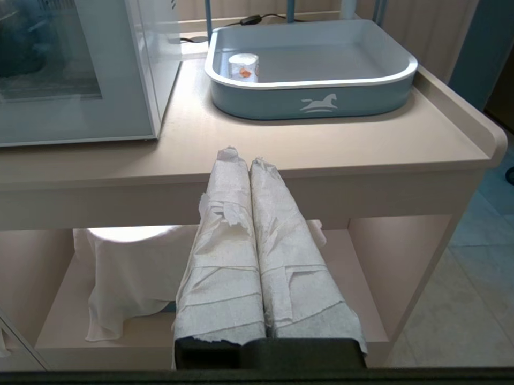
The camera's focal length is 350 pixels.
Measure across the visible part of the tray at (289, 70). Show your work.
True size ≈ 32.7 cm
Endpoints: (207, 74), (417, 65)
Apparent size = sqrt((417 - 207)^2 + (74 - 65)^2) = 210 px
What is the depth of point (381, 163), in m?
0.45
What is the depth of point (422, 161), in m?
0.45
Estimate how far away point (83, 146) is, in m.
0.52
